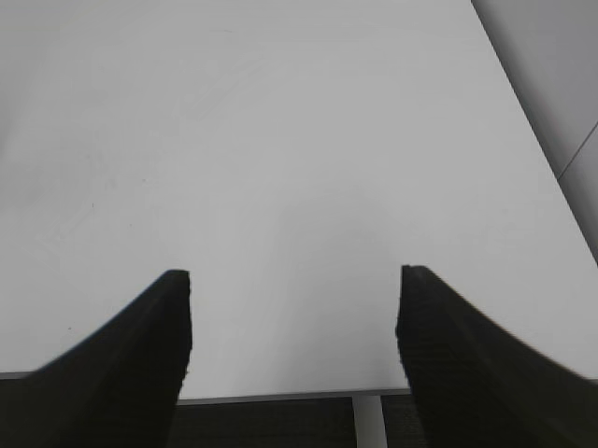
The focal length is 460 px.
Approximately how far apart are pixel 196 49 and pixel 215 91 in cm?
7.9

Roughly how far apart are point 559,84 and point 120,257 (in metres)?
0.455

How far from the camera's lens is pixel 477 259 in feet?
1.228

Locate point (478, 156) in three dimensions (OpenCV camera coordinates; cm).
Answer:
(16.8, -4.8, 43.7)

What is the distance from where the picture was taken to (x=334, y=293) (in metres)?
0.359

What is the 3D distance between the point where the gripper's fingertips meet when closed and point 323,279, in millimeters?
248

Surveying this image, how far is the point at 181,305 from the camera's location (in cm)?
11.0

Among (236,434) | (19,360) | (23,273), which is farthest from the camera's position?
(236,434)

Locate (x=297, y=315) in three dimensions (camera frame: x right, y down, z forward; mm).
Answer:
(-3, 82, 350)

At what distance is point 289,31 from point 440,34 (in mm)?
179

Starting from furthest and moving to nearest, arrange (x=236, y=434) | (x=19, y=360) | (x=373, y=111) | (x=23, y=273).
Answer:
(x=236, y=434) → (x=373, y=111) → (x=23, y=273) → (x=19, y=360)

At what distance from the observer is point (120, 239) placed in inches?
15.45

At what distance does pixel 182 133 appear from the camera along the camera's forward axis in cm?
46.2

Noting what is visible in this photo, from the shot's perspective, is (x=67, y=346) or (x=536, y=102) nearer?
(x=67, y=346)

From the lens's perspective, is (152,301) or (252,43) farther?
(252,43)

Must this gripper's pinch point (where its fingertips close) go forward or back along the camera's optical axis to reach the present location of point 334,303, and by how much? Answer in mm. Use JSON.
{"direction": "forward", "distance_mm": 233}

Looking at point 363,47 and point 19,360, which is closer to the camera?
point 19,360

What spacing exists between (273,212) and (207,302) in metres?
0.097

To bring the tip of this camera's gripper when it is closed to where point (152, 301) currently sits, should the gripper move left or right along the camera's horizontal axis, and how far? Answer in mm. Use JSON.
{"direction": "left", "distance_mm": 30}

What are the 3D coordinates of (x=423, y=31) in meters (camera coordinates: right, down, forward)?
(0.146, -0.209, 0.549)

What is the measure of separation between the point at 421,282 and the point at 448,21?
0.535 meters

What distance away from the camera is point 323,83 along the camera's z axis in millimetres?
501

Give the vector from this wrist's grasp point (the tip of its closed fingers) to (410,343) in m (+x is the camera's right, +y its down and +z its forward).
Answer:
(0.027, 0.007, -0.011)

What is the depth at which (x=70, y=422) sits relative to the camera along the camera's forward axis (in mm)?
60

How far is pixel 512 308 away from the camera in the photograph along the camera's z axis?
13.76 inches

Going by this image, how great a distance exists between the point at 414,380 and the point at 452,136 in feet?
1.246

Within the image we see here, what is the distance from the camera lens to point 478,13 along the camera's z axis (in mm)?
644
